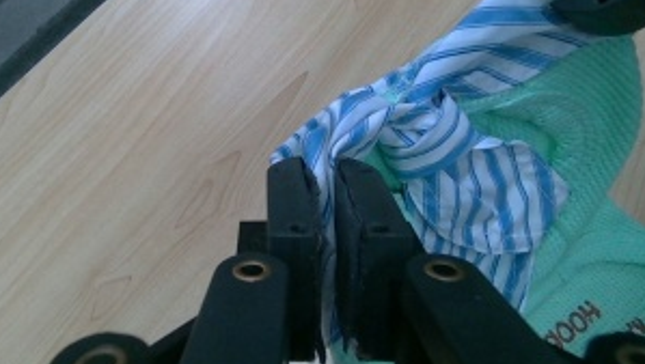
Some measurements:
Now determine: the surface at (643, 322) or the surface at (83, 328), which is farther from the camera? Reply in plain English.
The surface at (83, 328), it's more distant.

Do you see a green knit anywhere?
Yes

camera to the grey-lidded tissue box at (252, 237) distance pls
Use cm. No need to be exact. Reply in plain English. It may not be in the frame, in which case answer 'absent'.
absent

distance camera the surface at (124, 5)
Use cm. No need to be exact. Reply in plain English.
That's 35 cm.

